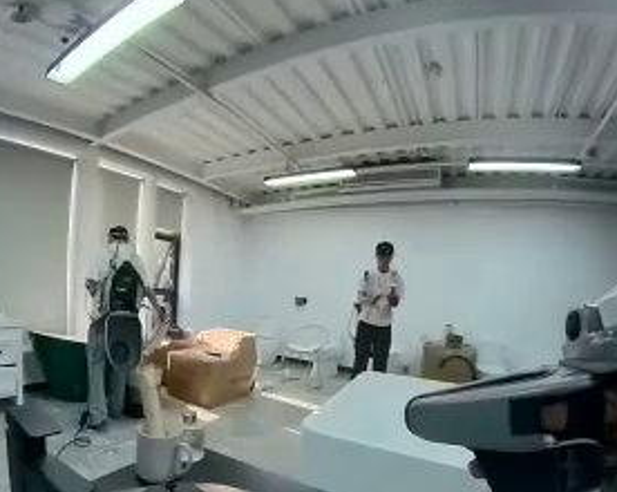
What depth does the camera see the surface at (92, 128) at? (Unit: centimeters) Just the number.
305.0
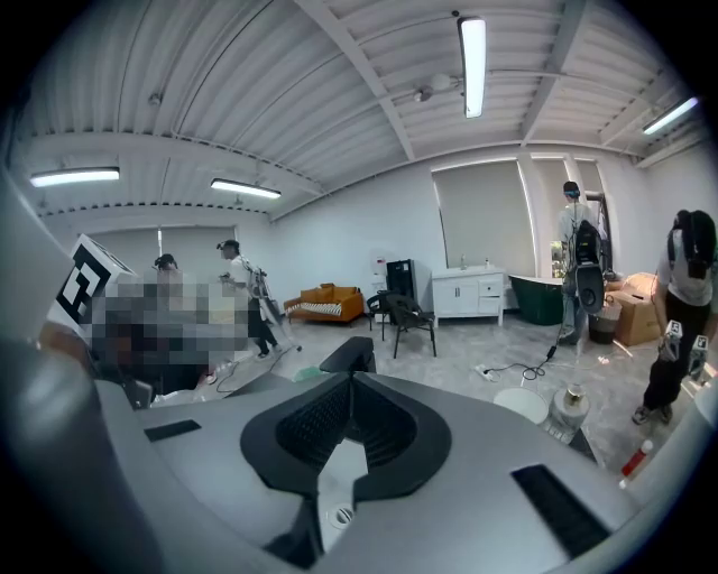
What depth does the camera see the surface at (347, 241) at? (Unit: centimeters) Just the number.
331.3
